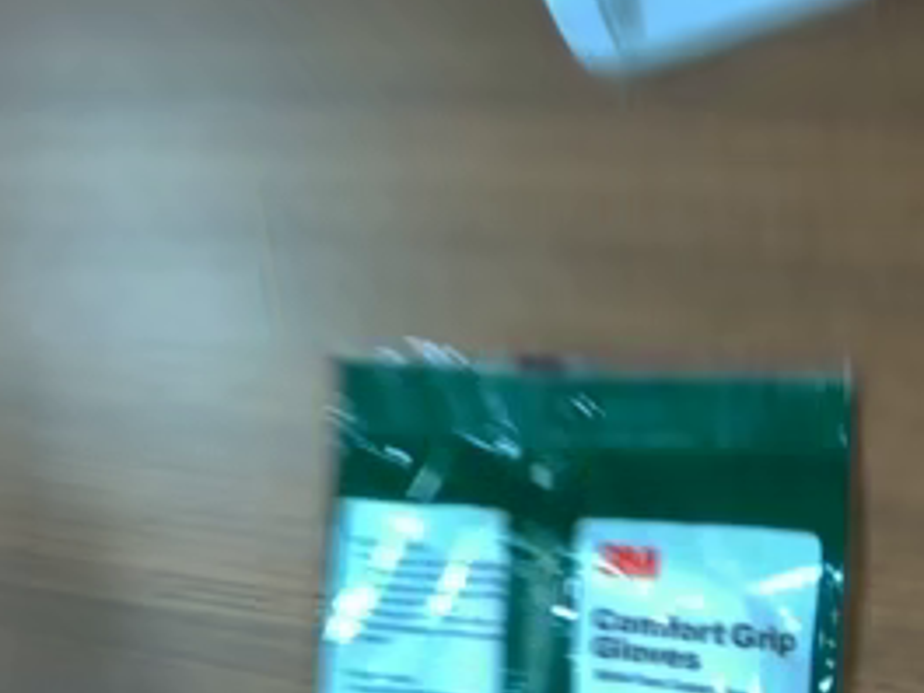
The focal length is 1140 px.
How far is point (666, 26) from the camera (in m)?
0.29
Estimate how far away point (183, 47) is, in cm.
35.9
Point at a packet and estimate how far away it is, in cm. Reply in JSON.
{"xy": [593, 519], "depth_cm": 29.4}
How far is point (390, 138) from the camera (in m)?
0.34
